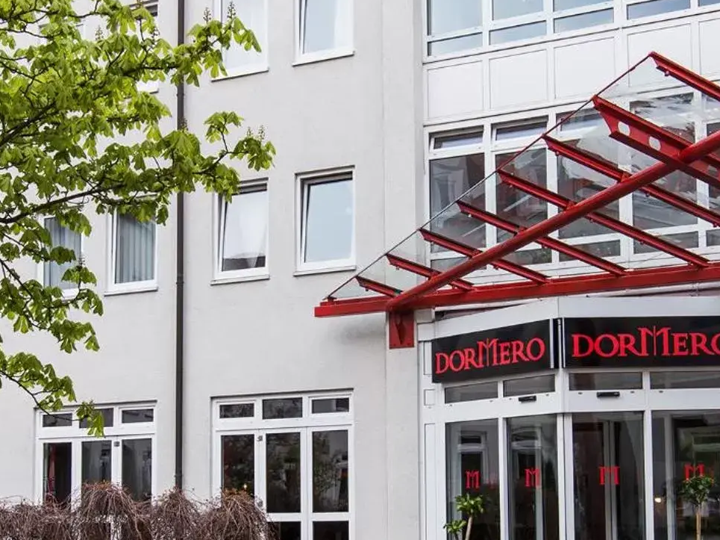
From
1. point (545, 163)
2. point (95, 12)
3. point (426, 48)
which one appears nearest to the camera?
point (95, 12)

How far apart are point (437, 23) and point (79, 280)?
10090mm

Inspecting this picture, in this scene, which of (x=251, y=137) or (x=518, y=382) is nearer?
(x=251, y=137)

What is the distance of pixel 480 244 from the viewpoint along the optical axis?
16.8 metres

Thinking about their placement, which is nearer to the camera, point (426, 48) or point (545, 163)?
point (545, 163)

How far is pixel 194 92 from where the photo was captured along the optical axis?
69.0 feet

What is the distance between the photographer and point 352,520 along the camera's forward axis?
61.6 feet

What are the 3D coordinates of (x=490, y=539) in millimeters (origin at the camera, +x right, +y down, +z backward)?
(1467, 3022, -17241)

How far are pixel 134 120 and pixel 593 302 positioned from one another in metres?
8.11

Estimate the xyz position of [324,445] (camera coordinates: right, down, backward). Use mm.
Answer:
(-434, 2184, -19189)

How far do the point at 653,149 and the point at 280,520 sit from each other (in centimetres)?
760

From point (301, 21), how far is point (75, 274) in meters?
11.1

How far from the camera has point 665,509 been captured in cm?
1640

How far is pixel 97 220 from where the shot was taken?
70.5 ft

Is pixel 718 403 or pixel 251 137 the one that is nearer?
pixel 251 137

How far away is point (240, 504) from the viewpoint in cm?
1653

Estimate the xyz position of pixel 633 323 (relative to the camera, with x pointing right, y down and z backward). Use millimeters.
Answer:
(2937, 568, -16387)

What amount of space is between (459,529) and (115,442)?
5.77 metres

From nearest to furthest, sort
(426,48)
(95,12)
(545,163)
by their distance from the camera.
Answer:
1. (95,12)
2. (545,163)
3. (426,48)

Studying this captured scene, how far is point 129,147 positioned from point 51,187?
53cm

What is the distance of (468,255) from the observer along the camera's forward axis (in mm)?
17003

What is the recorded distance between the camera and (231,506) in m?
16.5

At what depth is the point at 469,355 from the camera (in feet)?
57.2
